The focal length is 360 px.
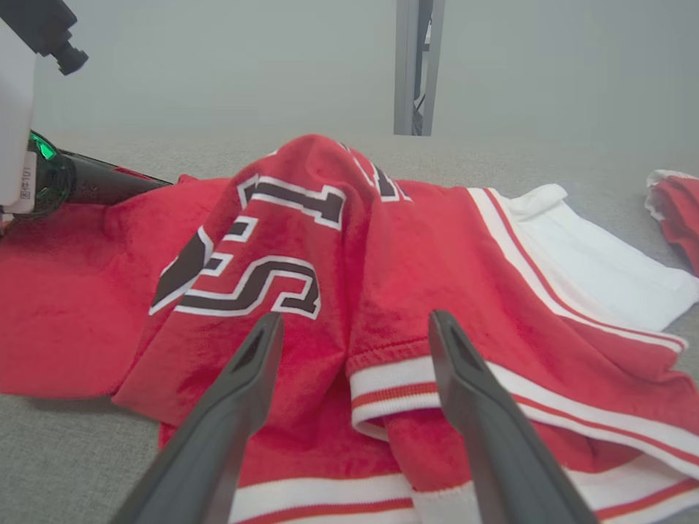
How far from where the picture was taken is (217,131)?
742mm

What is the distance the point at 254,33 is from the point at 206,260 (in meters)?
0.64

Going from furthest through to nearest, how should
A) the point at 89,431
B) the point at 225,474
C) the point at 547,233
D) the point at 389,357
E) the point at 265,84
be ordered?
the point at 265,84 > the point at 547,233 > the point at 89,431 > the point at 389,357 > the point at 225,474

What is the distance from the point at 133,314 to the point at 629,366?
21.1 centimetres

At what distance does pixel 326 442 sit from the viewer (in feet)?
0.41

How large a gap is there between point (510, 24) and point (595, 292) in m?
0.55

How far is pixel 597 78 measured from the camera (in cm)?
58.3

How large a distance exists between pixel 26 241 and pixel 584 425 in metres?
0.27

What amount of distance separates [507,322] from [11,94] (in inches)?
9.24

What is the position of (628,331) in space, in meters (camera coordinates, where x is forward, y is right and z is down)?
(0.147, 0.117, 0.029)

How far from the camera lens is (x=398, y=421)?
11.1cm

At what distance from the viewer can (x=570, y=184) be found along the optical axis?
0.29 m

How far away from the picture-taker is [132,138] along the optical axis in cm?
41.6

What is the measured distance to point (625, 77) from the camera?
22.58 inches

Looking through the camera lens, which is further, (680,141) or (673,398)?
(680,141)

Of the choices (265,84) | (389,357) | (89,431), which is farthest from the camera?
(265,84)

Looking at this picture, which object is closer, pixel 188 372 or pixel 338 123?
pixel 188 372

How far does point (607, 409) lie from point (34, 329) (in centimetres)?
23.7

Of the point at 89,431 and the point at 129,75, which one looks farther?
the point at 129,75

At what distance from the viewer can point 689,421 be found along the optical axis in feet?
0.37

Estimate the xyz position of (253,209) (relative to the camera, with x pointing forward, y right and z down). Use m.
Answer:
(0.119, -0.031, -0.017)

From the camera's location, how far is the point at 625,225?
0.785ft

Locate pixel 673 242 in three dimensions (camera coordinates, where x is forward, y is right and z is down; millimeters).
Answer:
(219, 200, -12)
